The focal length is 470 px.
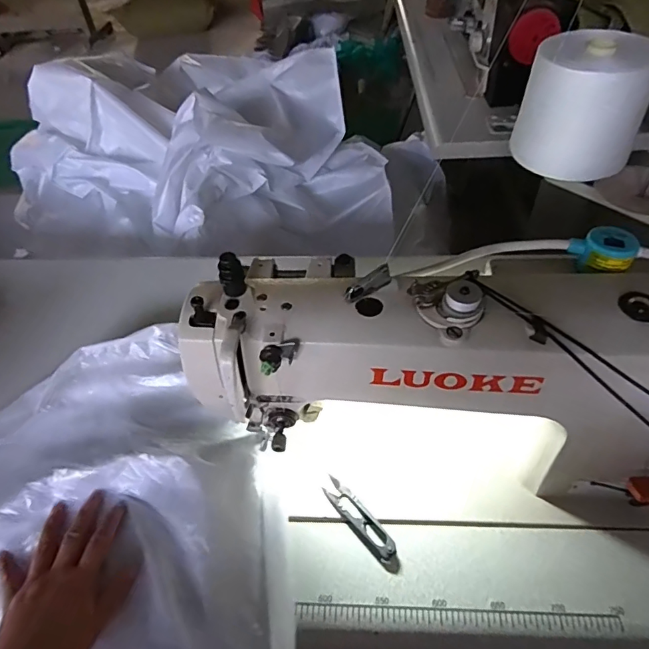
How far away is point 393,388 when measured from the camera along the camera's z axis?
1.216 ft

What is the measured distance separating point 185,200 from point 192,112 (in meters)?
0.216

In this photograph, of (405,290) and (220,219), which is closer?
(405,290)

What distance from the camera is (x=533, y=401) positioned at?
14.36 inches

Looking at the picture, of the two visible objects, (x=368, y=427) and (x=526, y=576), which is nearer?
(x=526, y=576)

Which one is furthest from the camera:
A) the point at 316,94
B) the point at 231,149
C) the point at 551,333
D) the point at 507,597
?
the point at 316,94

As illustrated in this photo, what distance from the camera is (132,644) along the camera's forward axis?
41.9cm

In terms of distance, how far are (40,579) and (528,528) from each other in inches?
17.98

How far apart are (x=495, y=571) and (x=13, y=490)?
502mm

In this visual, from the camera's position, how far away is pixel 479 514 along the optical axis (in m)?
0.468

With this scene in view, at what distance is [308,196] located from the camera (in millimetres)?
1313

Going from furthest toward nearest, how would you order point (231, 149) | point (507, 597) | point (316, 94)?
point (316, 94) → point (231, 149) → point (507, 597)

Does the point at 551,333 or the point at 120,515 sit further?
the point at 120,515

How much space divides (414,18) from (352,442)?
1580 mm

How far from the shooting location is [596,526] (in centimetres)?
46.2

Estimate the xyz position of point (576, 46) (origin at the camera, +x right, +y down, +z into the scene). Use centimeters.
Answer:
(34.3, -37.8, 64.5)

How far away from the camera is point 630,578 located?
43.2 cm

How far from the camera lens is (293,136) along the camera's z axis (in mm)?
1234

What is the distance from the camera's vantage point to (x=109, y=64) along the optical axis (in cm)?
134.9

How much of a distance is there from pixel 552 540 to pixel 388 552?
6.25 inches

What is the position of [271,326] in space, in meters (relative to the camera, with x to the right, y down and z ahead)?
(-0.040, 0.002, 0.359)

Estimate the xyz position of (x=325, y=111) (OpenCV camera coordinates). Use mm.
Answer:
(3, -623, 1386)

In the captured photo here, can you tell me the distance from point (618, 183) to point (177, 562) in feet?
2.561
